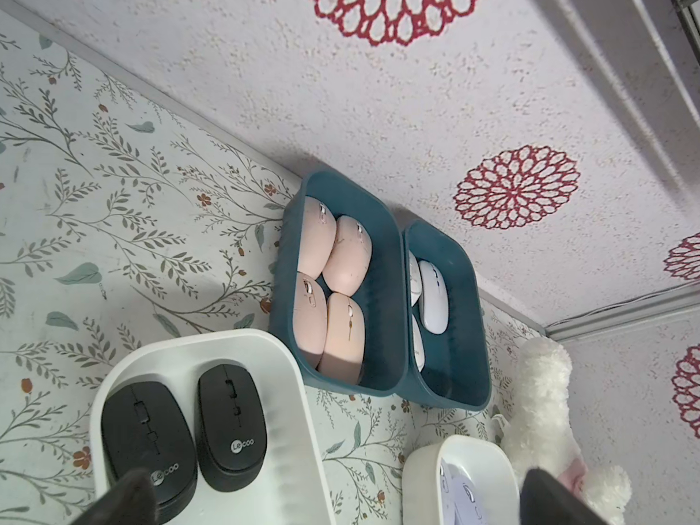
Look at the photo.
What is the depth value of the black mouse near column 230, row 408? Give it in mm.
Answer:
It's about 334 mm away.
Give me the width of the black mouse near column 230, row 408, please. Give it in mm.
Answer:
Around 56 mm, I'd say.
